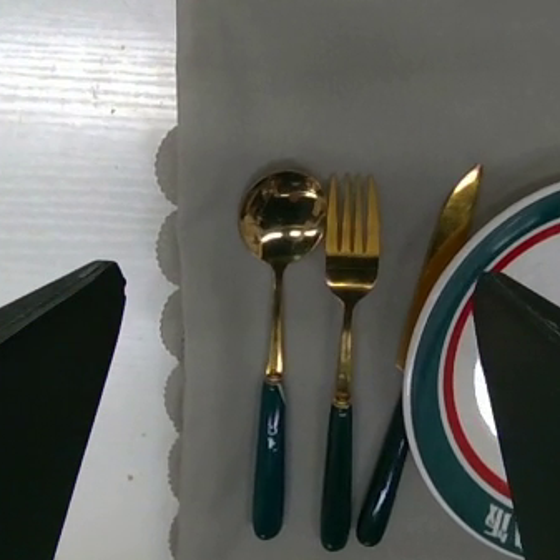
left/right distance from the fingertips to the gold spoon
(in meters) Use signs: + is left.
Answer: 0.011
How far forward must the end effector still travel before its fingertips come level with the gold spoon in meters?
Answer: 0.094
